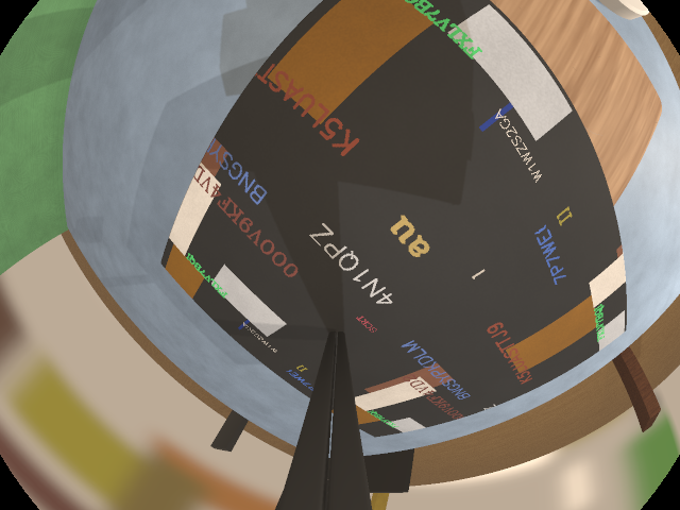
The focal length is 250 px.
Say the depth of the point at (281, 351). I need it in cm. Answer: 11.3 centimeters
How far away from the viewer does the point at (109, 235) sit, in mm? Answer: 272 millimeters
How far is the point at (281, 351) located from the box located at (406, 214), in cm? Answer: 8.9 centimeters
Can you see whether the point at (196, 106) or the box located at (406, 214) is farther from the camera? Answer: the point at (196, 106)
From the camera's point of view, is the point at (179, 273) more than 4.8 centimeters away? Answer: yes
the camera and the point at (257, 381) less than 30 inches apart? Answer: yes
